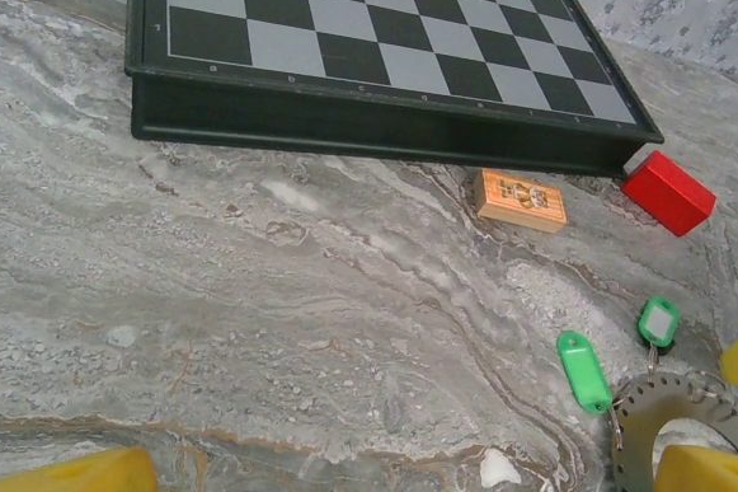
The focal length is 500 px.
Query: If this photo were flipped upside down, would the perforated disc appear above the red block at (659,186)? Format: JSON
Result: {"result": "yes"}
Query: Once the picture is rotated 180 degrees, which would have the larger top-origin y pixel value, the red block at (659,186) or the perforated disc? Format: JSON
Result: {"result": "the red block"}
